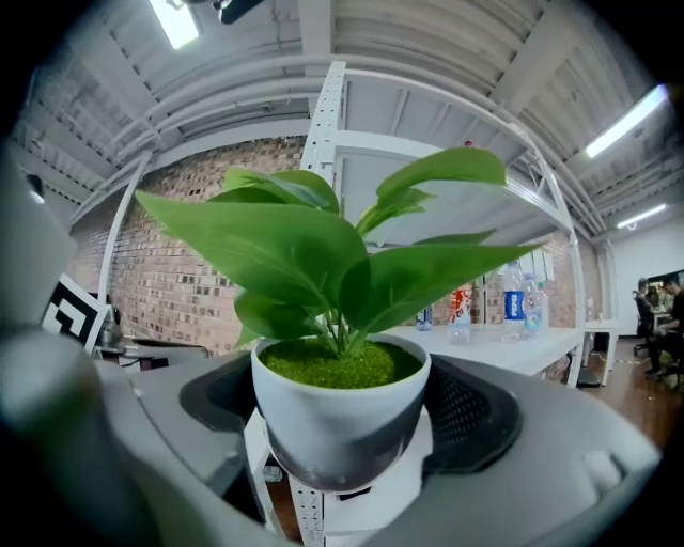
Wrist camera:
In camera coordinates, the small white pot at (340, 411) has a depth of 4.5 cm.
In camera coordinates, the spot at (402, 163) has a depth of 25.6 cm.
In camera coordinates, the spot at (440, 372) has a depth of 6.3 cm.
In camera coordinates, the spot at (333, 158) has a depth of 22.3 cm.
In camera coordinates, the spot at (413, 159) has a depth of 24.3 cm.
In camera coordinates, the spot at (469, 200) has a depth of 38.5 cm.
